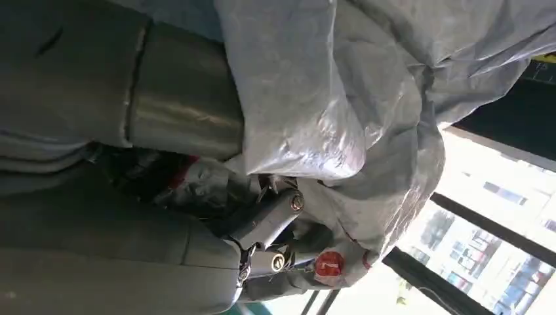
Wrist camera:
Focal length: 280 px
Input: Calculate the distance from pixel (x=486, y=121) to pixel (x=535, y=146).
A: 7 cm
B: 26 cm
C: 13 cm
D: 3 cm
Output: D: 3 cm
Input: how about pixel (x=532, y=84), is it farther than 40 cm from the camera
A: No
B: Yes
Output: A: No
Input: In this picture, how far from the camera is pixel (x=486, y=121)?
A: 29 cm
B: 21 cm
Output: B: 21 cm
